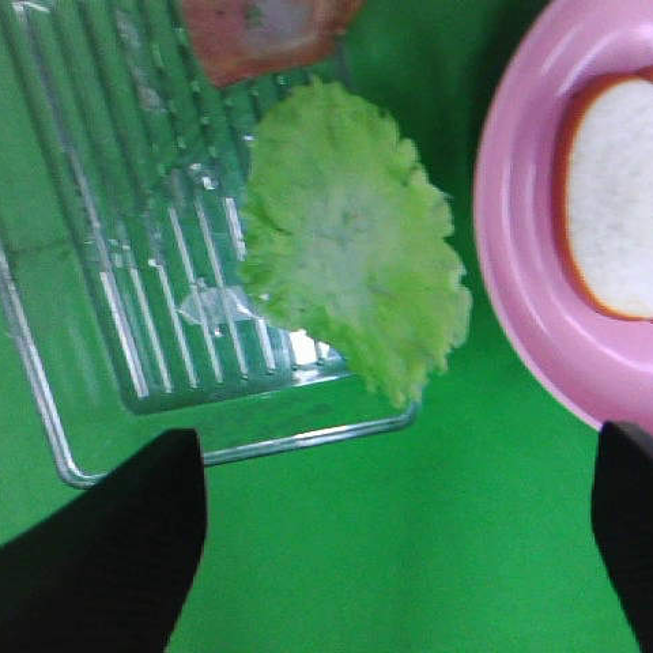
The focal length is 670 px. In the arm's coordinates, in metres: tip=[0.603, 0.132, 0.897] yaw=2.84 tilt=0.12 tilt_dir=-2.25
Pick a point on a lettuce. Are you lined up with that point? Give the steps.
Lettuce: pixel (350, 264)
Where the gripper would land: (377, 306)
Gap right in the picture ≈ -0.010 m
Gap up in the picture ≈ 0.012 m
Picture right, in the arm's axes = (cos(yaw), sin(yaw)) = (cos(2.84), sin(2.84)) = (-0.955, 0.297)
Picture up, in the arm's axes = (-sin(yaw), cos(yaw)) = (-0.297, -0.955)
Move = gap right * picture right + gap up * picture up = -0.010 * (-0.955, 0.297) + 0.012 * (-0.297, -0.955) = (0.006, -0.014) m
Goal = tip + move = (0.603, 0.132) + (0.006, -0.014) = (0.609, 0.118) m
Length of the move = sqrt(0.006^2 + (-0.014)^2) = 0.015 m
Lined up (within 0.02 m)? 0.015 < 0.02, so yes
